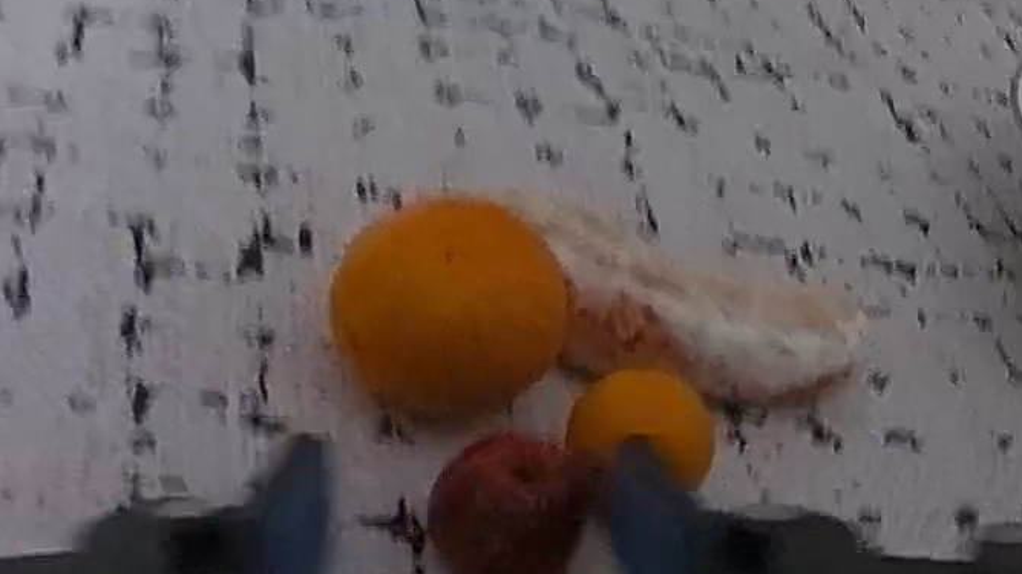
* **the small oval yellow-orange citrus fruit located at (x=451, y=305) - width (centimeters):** 3.8
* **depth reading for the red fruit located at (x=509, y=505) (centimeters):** 15.6
